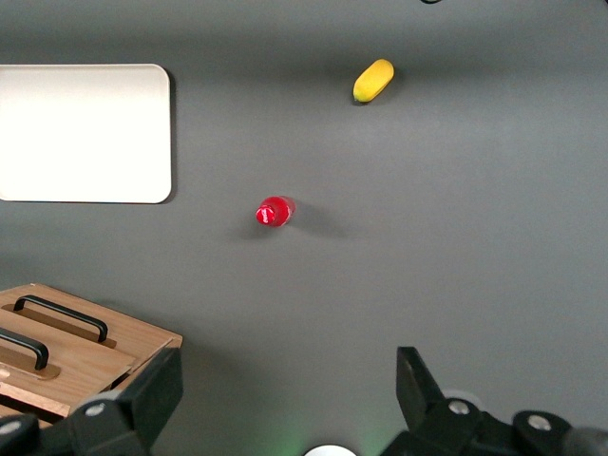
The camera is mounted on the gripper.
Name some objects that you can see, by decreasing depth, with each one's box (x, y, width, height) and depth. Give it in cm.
1. white tray: [0, 65, 171, 138], 72.6 cm
2. yellow mango: [353, 59, 41, 44], 63.8 cm
3. red bottle: [256, 196, 39, 31], 55.6 cm
4. wooden drawer box: [0, 284, 181, 133], 54.2 cm

